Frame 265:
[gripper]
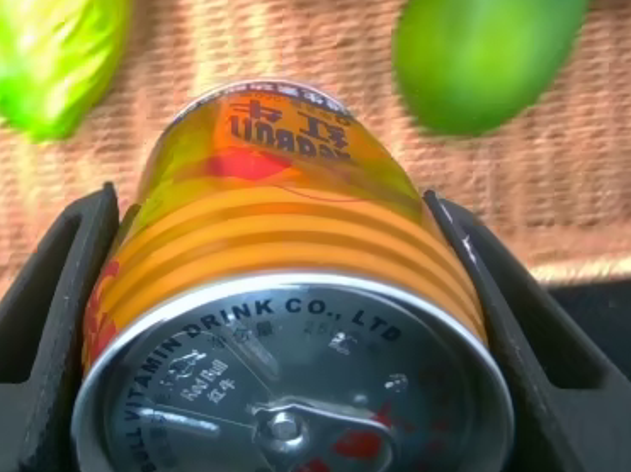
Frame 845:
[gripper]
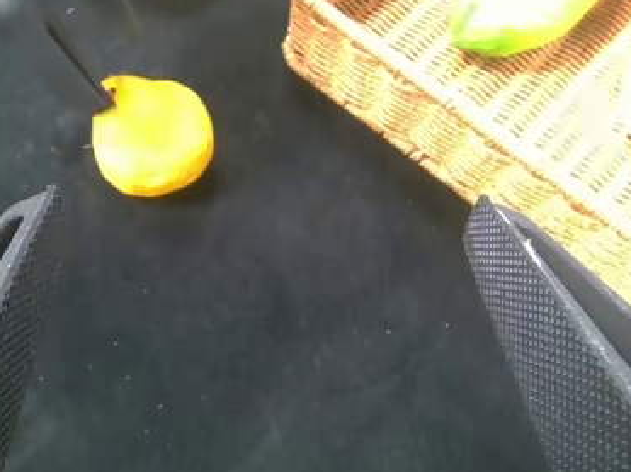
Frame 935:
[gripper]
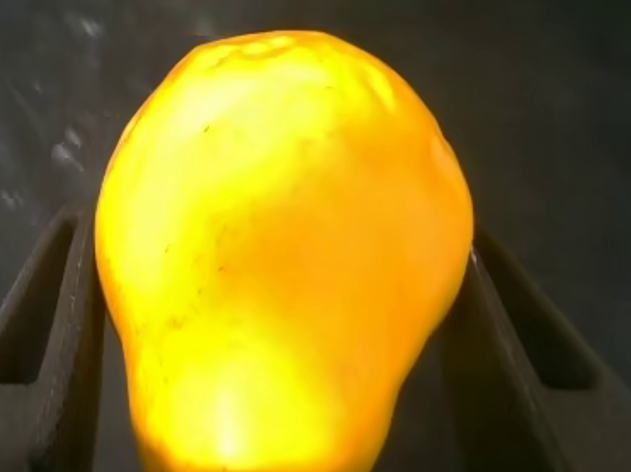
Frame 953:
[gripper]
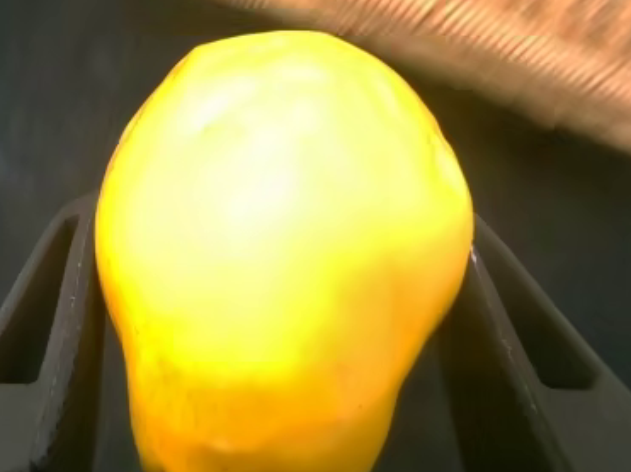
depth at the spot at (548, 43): 6.8 in
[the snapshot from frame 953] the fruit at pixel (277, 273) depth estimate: 2.9 in
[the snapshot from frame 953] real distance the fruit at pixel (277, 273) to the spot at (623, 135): 8.5 in
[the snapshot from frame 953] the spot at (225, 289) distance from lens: 2.9 in
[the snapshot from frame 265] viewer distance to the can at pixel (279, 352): 3.1 in
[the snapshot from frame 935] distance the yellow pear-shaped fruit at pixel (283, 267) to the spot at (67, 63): 4.3 in
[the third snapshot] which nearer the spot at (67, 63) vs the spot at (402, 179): the spot at (402, 179)
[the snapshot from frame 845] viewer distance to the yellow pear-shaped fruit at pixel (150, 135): 12.2 in
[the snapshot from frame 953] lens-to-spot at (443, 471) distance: 11.0 in
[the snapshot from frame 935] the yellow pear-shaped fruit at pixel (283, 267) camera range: 2.8 in
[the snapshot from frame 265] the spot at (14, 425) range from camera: 2.7 in
